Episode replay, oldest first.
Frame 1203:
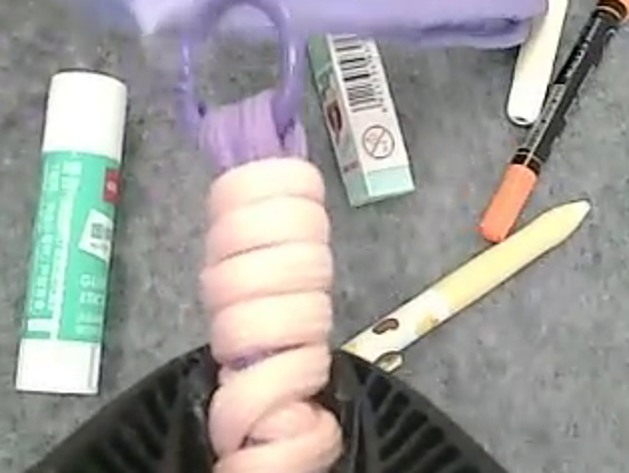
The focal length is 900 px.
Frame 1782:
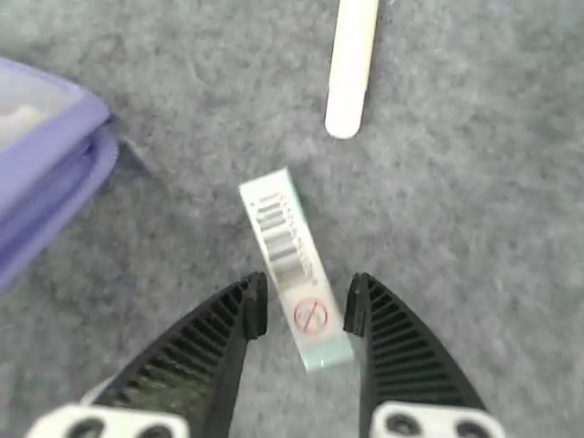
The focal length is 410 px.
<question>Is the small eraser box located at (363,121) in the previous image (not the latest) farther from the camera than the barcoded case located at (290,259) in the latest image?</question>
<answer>Yes.</answer>
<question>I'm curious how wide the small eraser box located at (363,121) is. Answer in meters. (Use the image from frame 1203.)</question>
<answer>0.020 m.</answer>
